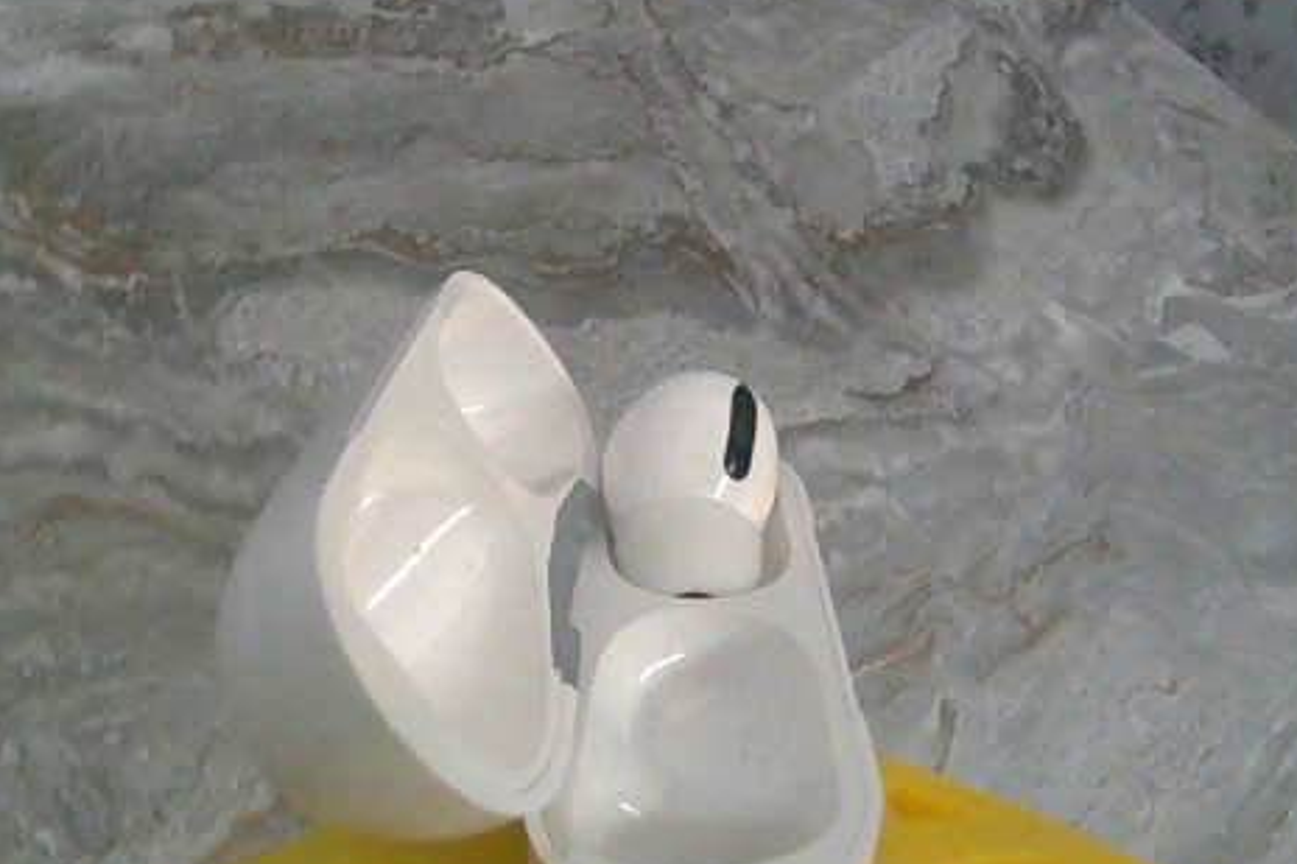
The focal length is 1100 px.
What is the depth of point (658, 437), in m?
0.082
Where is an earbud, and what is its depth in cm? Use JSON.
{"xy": [691, 465], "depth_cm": 8.0}
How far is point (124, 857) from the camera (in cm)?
21.2
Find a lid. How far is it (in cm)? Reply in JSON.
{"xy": [387, 672], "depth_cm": 5.9}
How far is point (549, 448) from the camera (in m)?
0.086
